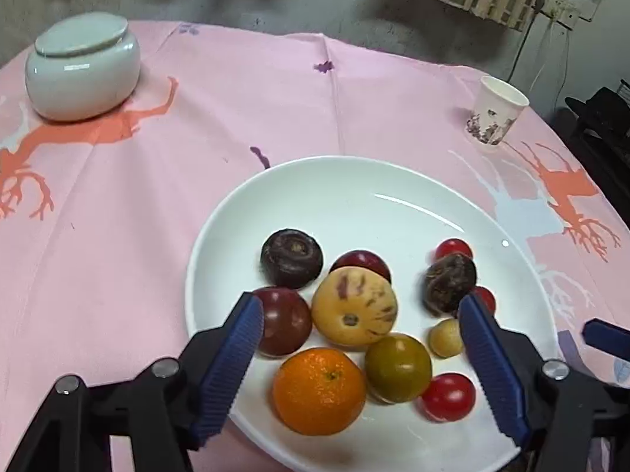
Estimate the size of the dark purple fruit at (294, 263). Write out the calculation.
True span ≈ 4.0 cm
Opposite edges: (274, 232), (307, 283)
Apparent span = √((307 − 274)² + (283 − 232)²) = 61 px
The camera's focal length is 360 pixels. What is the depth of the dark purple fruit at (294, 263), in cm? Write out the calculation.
Distance from the camera = focal length × true span ÷ apparent span = 360 × 4.0 ÷ 61 = 23.6 cm
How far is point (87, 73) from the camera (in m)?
0.25
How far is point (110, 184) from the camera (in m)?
0.24
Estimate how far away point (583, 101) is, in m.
1.28
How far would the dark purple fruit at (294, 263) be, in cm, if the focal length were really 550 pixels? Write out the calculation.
Distance from the camera = focal length × true span ÷ apparent span = 550 × 4.0 ÷ 61 = 36.1 cm
